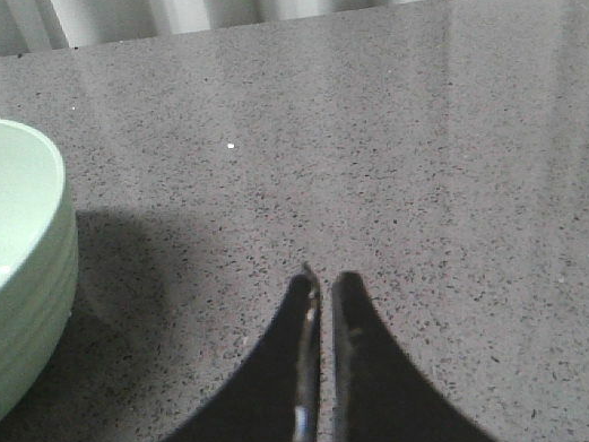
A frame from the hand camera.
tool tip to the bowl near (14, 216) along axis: 7 in
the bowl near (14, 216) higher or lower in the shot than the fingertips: higher
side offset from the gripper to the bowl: left by 7 in
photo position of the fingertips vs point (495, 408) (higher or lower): higher
